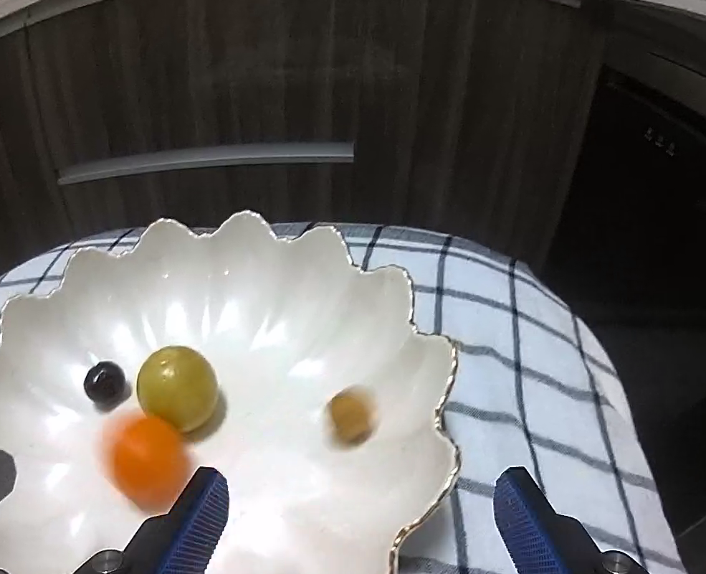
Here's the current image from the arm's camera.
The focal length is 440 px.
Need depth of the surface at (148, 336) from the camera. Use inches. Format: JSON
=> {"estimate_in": 11}
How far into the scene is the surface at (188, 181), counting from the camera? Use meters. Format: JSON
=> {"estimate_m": 0.76}
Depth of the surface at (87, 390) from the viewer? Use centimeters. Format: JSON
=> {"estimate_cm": 23}
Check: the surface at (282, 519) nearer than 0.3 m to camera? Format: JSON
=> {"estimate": true}
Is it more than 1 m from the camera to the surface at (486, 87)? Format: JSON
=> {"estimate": false}
